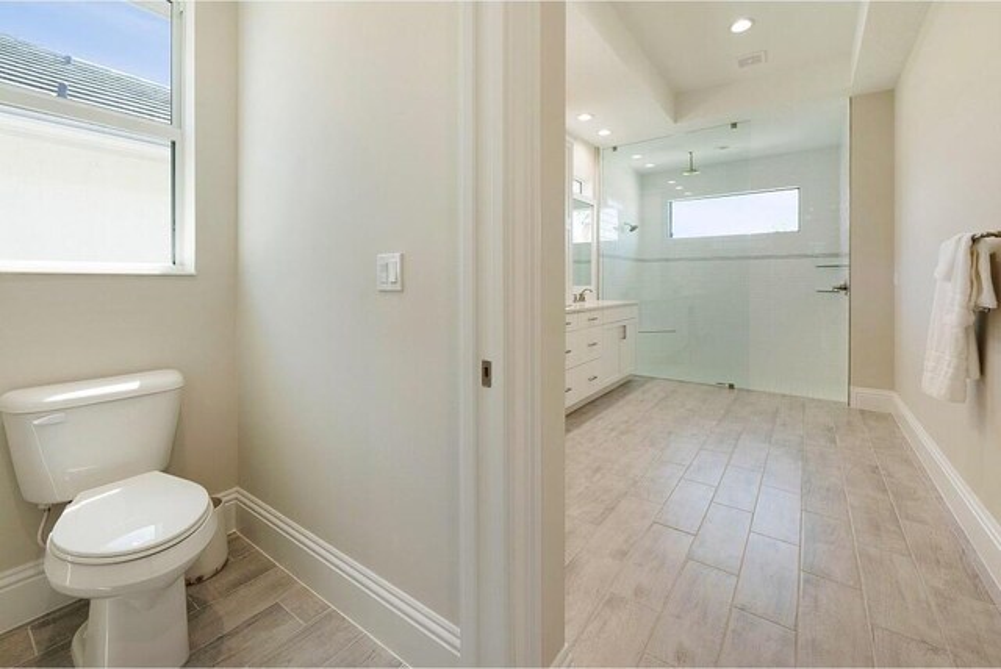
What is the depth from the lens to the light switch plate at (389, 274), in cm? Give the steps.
Edges: (389, 252), (389, 292)
Actual span across the view ~ 10.6 cm
Apparent span = 292 - 252 = 40 px
Focal length ~ 430 px
Depth = focal length * actual span / apparent span = 430 * 10.6 / 40 = 114.0 cm
